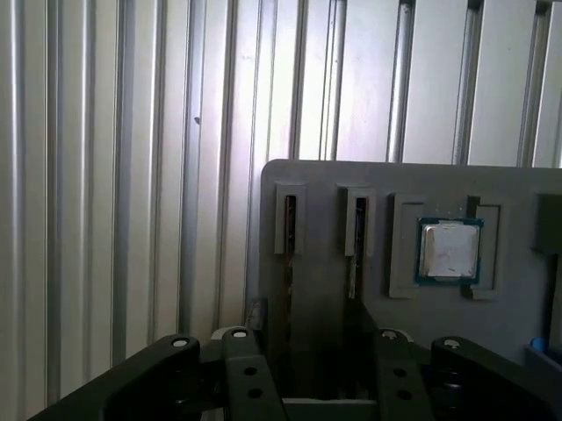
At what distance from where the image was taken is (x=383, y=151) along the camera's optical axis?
201mm

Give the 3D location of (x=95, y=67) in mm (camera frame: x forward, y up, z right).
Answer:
(196, 84, -106)

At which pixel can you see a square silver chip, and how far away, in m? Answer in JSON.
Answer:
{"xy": [449, 250], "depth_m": 0.188}

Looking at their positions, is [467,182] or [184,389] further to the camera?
[467,182]

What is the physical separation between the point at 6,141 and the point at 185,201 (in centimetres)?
10.9

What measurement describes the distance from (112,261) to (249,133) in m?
0.111

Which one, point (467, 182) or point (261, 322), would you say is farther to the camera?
point (467, 182)

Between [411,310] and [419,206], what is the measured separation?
6.2 centimetres

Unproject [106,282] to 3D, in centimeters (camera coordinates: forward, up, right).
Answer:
(20.7, -4.1, -10.5)

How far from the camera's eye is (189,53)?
0.644 feet

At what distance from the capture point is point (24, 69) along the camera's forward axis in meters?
0.195

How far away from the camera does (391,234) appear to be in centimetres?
19.5

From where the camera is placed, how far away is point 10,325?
0.684ft

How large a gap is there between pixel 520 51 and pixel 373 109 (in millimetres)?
91

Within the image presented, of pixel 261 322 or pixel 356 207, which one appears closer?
pixel 261 322

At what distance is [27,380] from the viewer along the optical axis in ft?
0.695

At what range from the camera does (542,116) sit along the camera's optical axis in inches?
7.94

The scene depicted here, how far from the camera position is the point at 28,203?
0.202 metres
